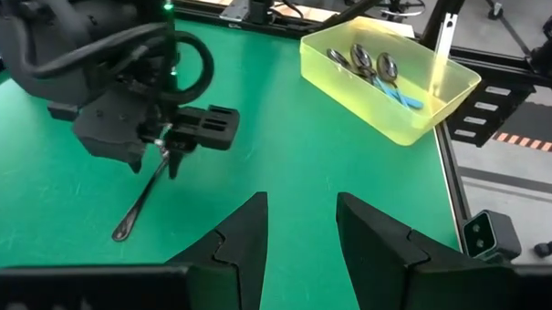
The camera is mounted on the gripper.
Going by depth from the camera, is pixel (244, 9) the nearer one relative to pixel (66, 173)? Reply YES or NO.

NO.

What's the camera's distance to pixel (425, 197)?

About 15.2 in.

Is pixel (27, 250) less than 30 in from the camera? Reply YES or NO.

YES.

